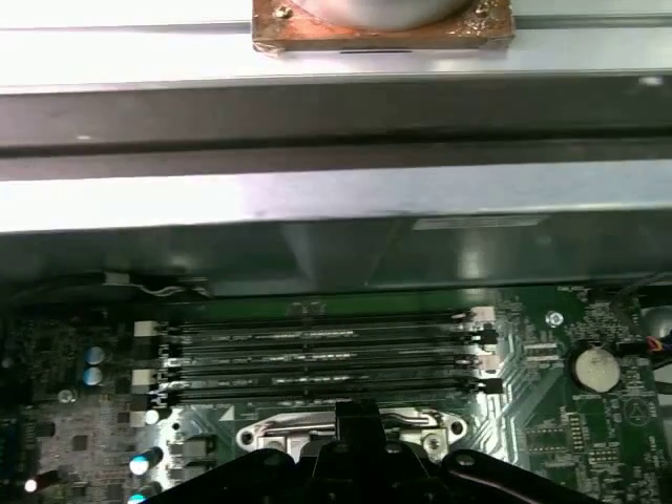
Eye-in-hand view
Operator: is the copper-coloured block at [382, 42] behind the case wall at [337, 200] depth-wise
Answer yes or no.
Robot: yes
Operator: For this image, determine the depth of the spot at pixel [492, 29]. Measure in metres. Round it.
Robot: approximately 0.24 metres
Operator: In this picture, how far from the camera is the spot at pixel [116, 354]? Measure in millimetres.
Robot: approximately 192 millimetres
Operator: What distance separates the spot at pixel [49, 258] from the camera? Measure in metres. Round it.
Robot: approximately 0.13 metres
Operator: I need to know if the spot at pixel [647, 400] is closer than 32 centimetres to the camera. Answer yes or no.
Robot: yes
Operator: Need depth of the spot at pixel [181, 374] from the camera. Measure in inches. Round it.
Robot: approximately 7 inches
